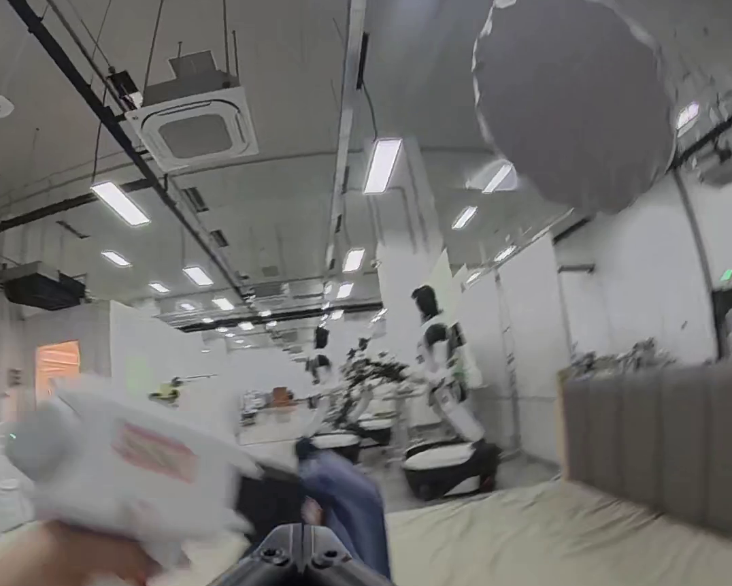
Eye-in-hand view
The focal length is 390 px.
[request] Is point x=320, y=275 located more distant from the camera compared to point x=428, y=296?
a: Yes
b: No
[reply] a
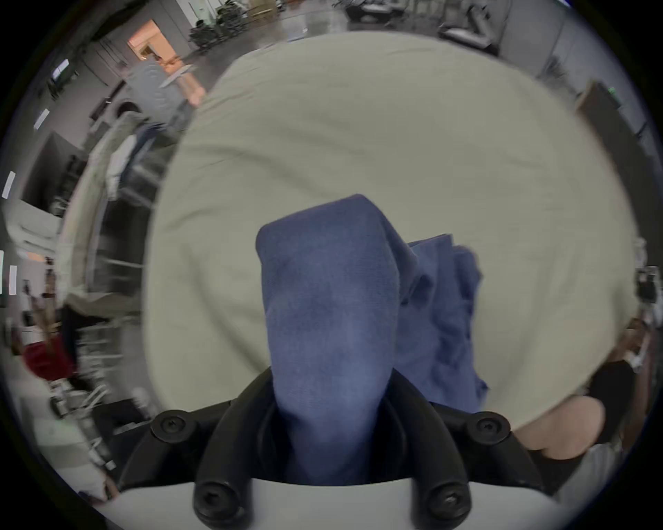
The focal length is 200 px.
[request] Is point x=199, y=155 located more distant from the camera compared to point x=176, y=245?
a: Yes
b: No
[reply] a
